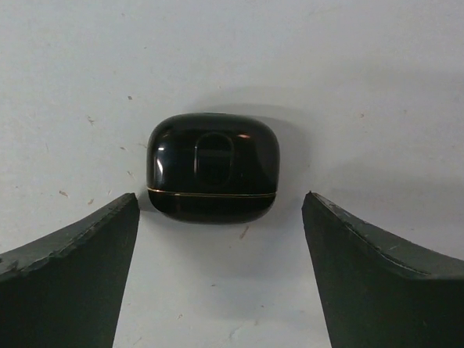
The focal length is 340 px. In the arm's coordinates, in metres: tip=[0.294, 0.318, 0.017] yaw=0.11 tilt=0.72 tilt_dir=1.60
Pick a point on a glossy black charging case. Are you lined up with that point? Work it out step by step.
Glossy black charging case: at (212, 150)
Where the gripper would land if lowered vertically: (219, 200)
Error right in the image: about -0.004 m
Error up in the image: about 0.025 m
Image right, in the arm's axes = (cos(yaw), sin(yaw)) = (cos(0.11), sin(0.11)) = (0.994, 0.110)
Image up, in the arm's axes = (-sin(yaw), cos(yaw)) = (-0.110, 0.994)
Move = error right * image right + error up * image up = -0.004 * (0.994, 0.110) + 0.025 * (-0.110, 0.994) = (-0.007, 0.024) m
Goal = tip + move = (0.294, 0.318) + (-0.007, 0.024) = (0.287, 0.342) m
Distance to move = sqrt((-0.007)^2 + 0.024^2) = 0.025 m
Lined up (within 0.02 m)? 0.025 >= 0.02, so no
